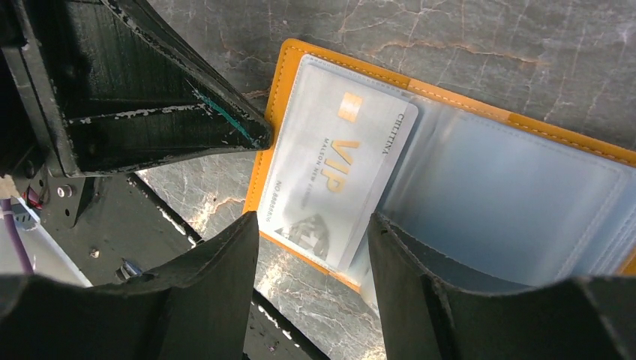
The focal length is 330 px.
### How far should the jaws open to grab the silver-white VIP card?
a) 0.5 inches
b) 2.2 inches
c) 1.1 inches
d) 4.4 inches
b)

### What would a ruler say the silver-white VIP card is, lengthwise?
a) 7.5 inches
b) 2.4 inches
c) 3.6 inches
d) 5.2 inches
c)

